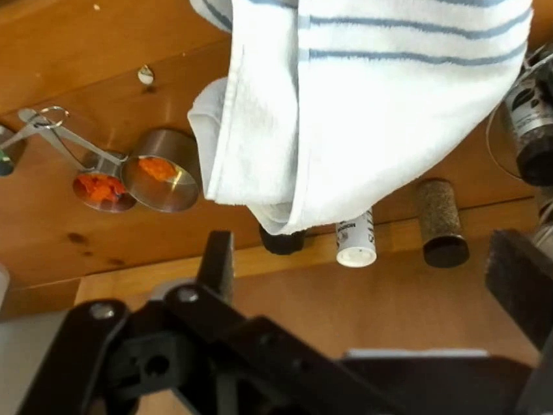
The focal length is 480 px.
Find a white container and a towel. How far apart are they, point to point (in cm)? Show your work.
White container: pixel (356, 242), depth ≈ 47.1 cm
Towel: pixel (375, 107), depth ≈ 35.4 cm
Difference across the image ≈ 11.4 cm
Depth difference = 47.1 − 35.4 = 11.7 cm
Straight-line distance = √(difference across the image² + depth difference²) = √(11.4² + 11.7²) = 16.3 cm
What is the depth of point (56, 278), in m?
0.78
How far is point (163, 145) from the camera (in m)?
0.48
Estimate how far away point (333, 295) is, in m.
0.60
